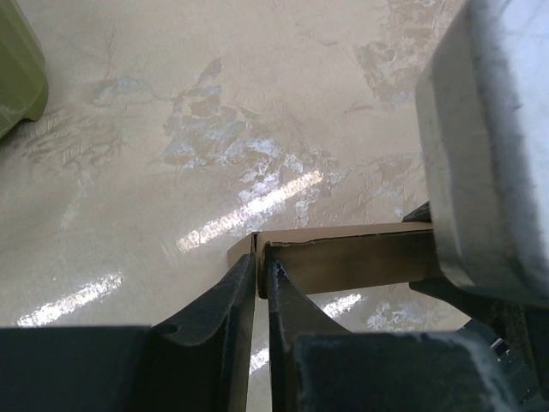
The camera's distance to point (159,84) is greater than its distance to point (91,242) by 0.043 m.
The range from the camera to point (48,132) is 0.272 m.
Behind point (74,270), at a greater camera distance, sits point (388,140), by 0.090 m.
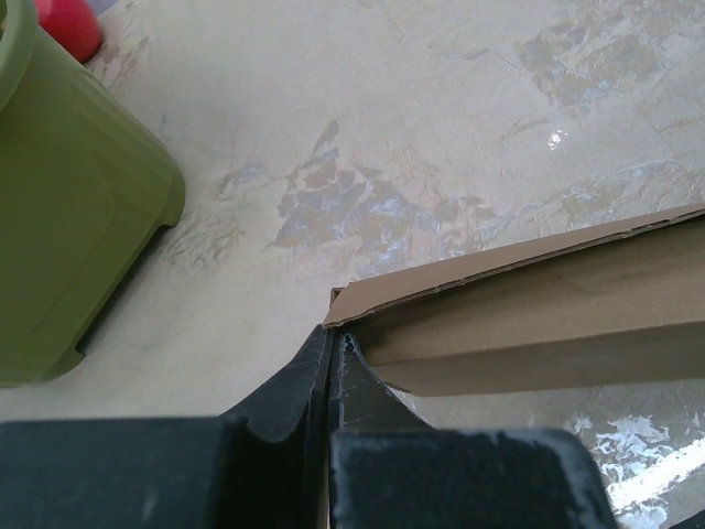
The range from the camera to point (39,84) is 0.239 m.
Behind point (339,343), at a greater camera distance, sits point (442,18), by 0.229 m.
